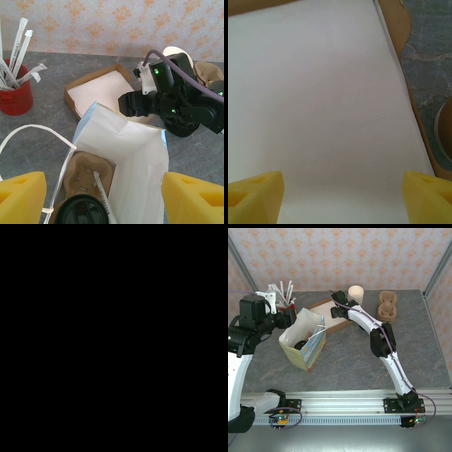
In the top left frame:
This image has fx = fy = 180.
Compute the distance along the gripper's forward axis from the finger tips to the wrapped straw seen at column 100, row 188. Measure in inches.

9.5

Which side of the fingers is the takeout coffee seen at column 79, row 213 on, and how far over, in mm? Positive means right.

-38

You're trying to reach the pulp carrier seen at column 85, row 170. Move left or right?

left

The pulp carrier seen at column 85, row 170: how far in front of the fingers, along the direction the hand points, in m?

0.282

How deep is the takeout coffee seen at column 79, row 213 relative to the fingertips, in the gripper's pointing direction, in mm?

124

